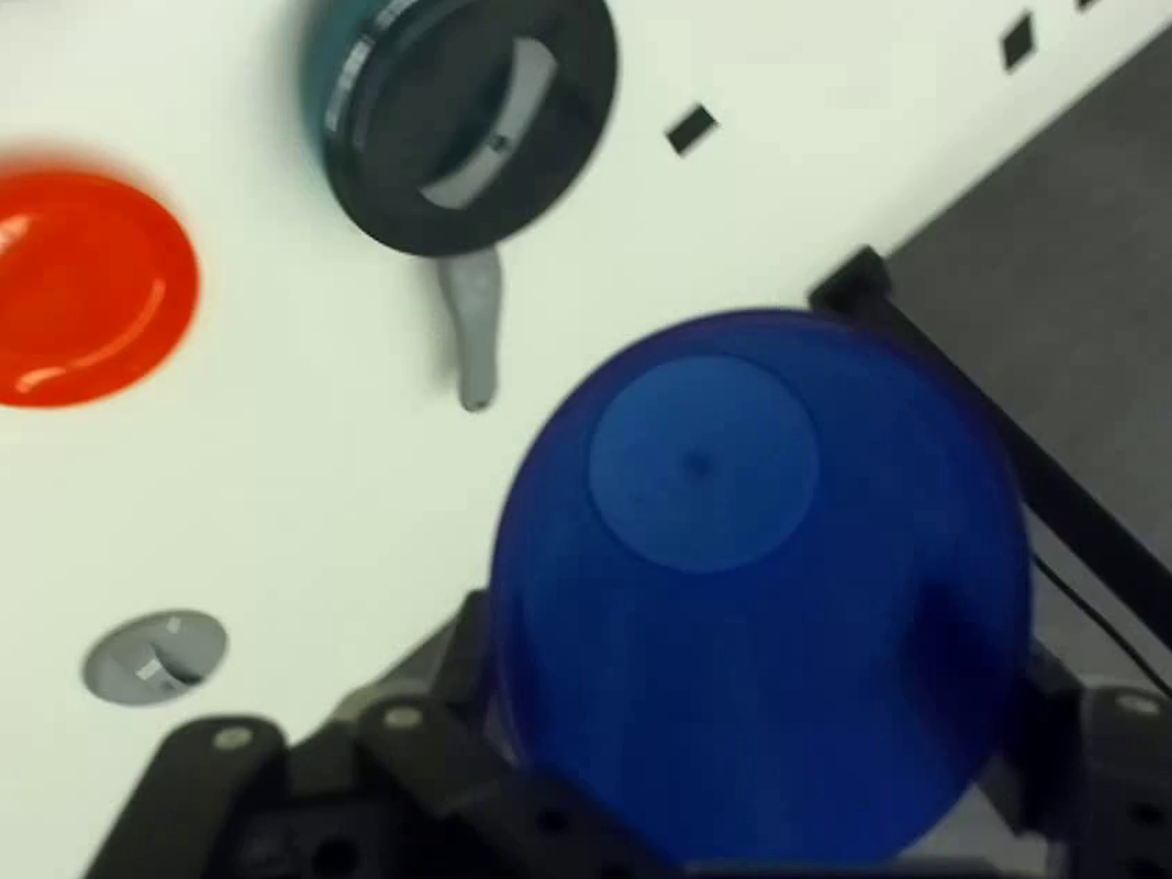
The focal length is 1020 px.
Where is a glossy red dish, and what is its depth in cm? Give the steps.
Position in the image: (48, 290)
Edge pixels: (46, 156), (46, 408)
Span in the image = 408 − 156 = 252 px
Physical span ≈ 8.9 cm
Distance = focal length × physical span ÷ span in the image = 1020 × 8.9 ÷ 252 = 36.0 cm
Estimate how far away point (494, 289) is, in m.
0.42
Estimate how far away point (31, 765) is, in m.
0.56
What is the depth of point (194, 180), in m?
0.35
